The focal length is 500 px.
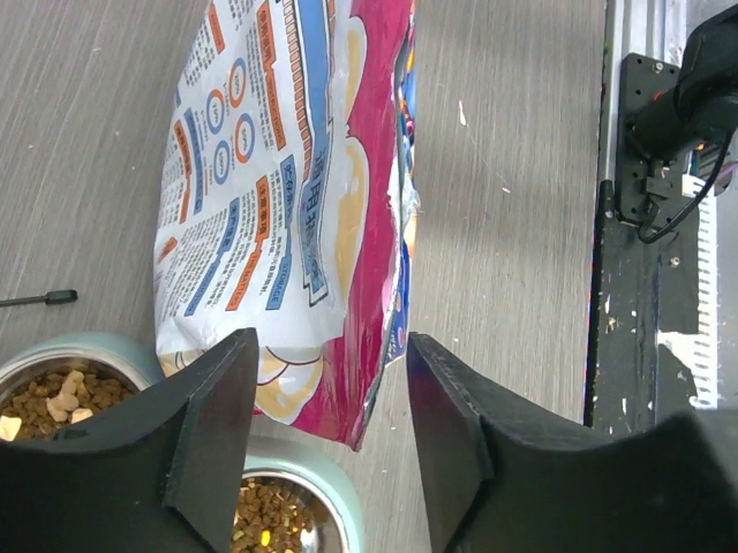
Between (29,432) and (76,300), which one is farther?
(76,300)

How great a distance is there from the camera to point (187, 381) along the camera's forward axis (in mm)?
98

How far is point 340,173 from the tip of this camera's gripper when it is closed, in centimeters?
5.0

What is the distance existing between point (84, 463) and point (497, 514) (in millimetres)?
52

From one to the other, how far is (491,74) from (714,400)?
0.387 metres

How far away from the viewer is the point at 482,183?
492mm

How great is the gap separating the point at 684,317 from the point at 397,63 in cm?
48.8

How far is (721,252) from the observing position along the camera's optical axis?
0.535 metres

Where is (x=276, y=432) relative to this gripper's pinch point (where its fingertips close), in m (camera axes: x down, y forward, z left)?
(0.107, 0.246, 0.062)

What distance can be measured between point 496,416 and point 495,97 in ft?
1.629

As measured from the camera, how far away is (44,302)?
37.6 centimetres

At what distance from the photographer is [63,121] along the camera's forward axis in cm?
41.3

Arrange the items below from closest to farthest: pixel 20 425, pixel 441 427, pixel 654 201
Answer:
pixel 441 427
pixel 20 425
pixel 654 201

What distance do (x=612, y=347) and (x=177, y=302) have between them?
401mm

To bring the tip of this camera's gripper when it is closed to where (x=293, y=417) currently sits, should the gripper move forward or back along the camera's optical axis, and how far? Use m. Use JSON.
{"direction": "forward", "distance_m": 0.029}

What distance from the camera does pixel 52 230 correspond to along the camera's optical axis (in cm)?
39.0

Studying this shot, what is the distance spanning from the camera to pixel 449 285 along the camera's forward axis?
459mm

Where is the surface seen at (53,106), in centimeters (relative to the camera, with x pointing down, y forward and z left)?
(-14.8, 41.3, 27.4)

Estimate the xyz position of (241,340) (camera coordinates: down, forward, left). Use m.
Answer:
(0.017, 0.130, 0.034)

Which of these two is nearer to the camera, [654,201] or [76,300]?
[76,300]

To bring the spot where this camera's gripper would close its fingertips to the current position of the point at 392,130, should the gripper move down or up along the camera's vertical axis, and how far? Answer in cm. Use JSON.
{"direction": "up", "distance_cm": 5.6}

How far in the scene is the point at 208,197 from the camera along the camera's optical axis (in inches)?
11.37

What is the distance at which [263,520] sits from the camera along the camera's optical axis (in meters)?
0.347

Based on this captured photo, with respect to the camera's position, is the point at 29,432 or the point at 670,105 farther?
the point at 670,105

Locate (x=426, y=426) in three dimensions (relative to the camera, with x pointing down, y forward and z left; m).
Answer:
(0.035, 0.116, -0.013)

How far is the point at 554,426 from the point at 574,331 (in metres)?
0.434

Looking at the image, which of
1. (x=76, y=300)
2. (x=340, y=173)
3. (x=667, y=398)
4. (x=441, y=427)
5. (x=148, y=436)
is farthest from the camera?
(x=667, y=398)
